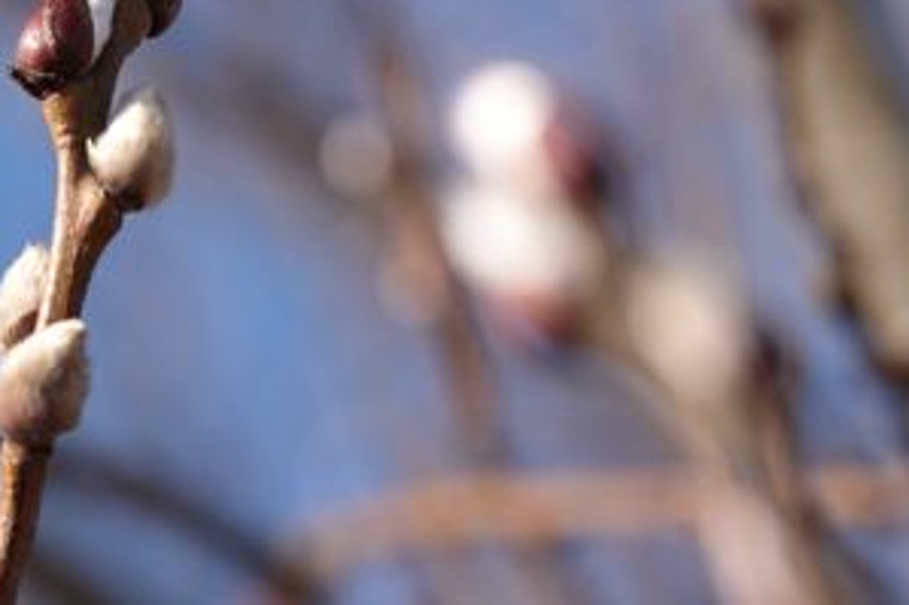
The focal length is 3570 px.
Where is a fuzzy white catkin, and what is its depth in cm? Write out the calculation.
Location: (521, 247)
Opposite edges: (445, 214), (600, 278)
Size in the image = √((600 - 445)² + (278 - 214)²) = 168 px
Real size ≈ 1.7 cm
Distance = focal length · real size / size in the image = 3570 · 1.7 / 168 = 36.1 cm
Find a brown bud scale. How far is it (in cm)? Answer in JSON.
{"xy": [53, 41], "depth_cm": 22.4}
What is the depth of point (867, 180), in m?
0.443
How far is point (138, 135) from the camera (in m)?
0.222
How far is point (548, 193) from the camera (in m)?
0.348
